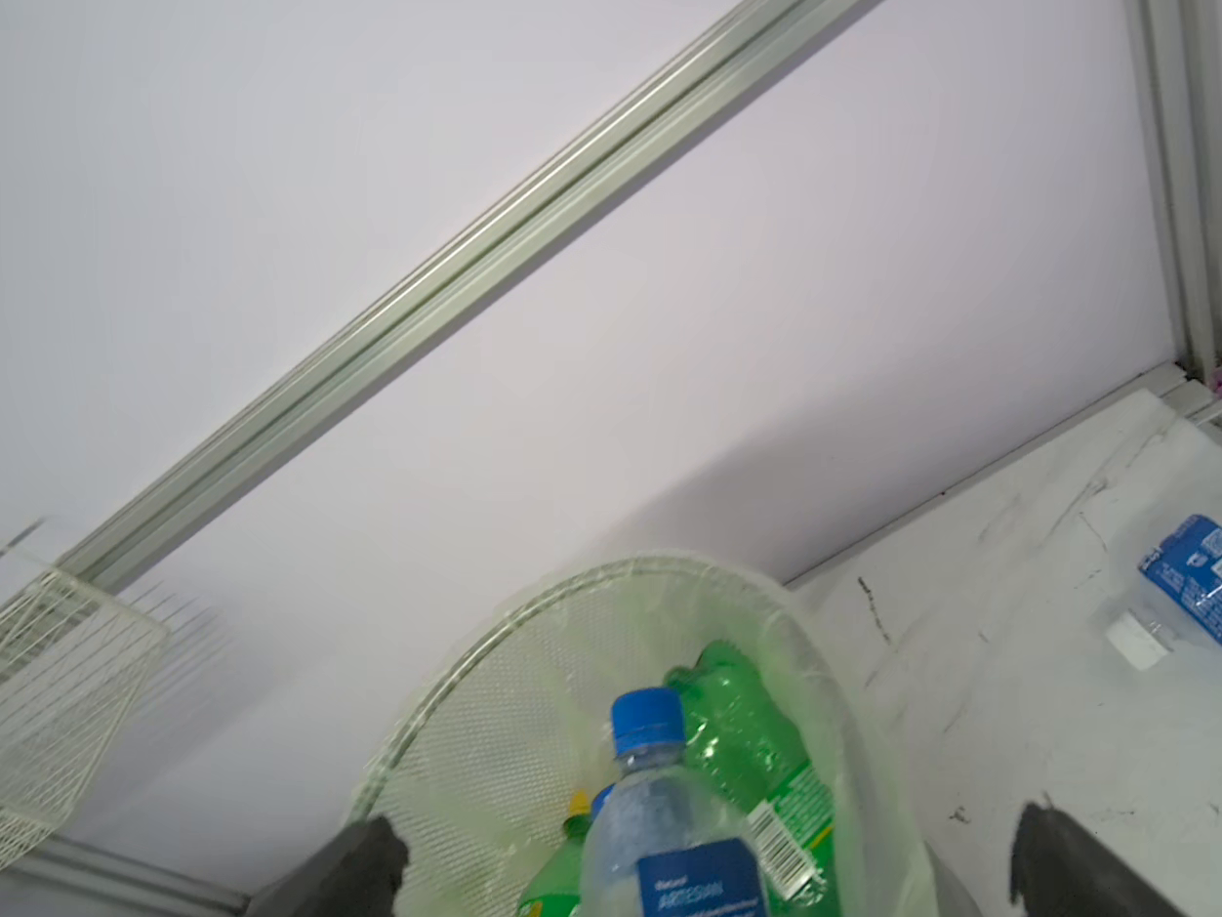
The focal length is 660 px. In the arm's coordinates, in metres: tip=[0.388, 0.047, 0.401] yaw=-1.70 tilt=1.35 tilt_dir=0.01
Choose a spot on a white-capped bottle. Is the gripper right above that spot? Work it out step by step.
White-capped bottle: at (1215, 582)
Going straight down, the gripper lands: below the picture
Error right in the picture ≈ 0.147 m
Error up in the picture ≈ 0.223 m
Picture right, in the arm's axes = (cos(yaw), sin(yaw)) = (cos(-1.70), sin(-1.70)) = (-0.129, -0.992)
Picture up, in the arm's axes = (-sin(yaw), cos(yaw)) = (0.992, -0.129)
Move = error right * picture right + error up * picture up = 0.147 * (-0.129, -0.992) + 0.223 * (0.992, -0.129) = (0.202, -0.175) m
New position = tip + move = (0.388, 0.047) + (0.202, -0.175) = (0.590, -0.128) m
Distance to move = sqrt(0.202^2 + (-0.175)^2) = 0.267 m
Lined up (within 0.02 m)? 0.267 >= 0.02, so no
